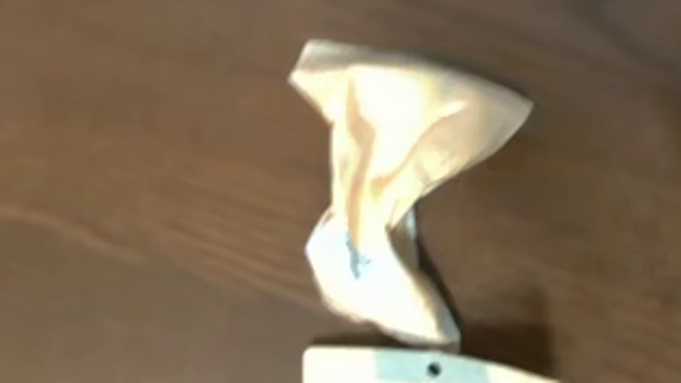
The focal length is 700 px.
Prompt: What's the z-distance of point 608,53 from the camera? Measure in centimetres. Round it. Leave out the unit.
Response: 47

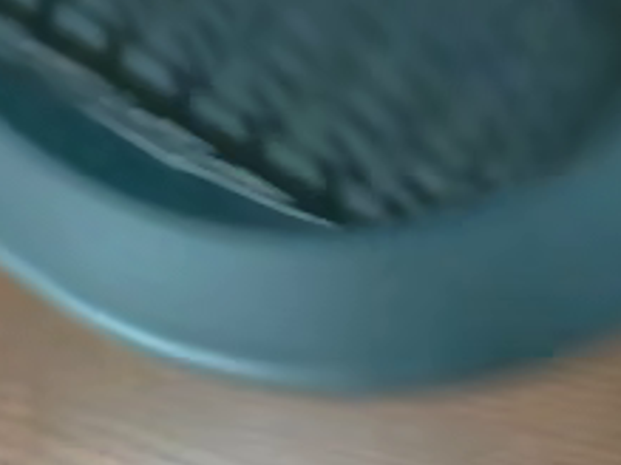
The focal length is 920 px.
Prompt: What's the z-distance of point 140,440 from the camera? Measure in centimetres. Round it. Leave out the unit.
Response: 40

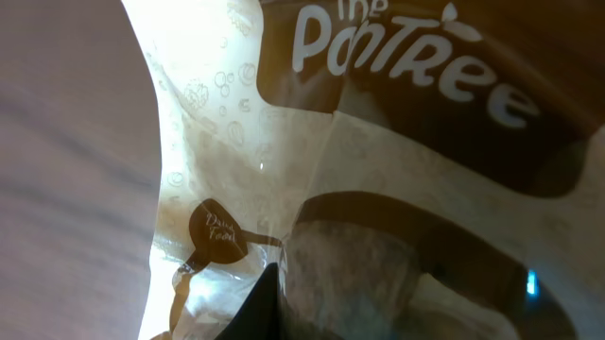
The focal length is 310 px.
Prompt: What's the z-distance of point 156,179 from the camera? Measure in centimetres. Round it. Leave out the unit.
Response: 25

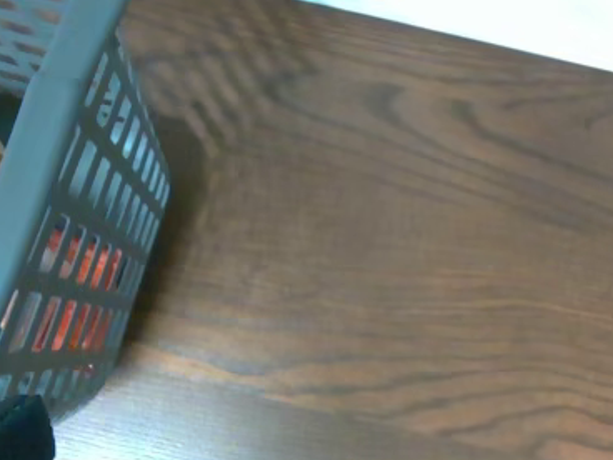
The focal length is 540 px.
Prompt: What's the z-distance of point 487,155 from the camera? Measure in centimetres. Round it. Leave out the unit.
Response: 47

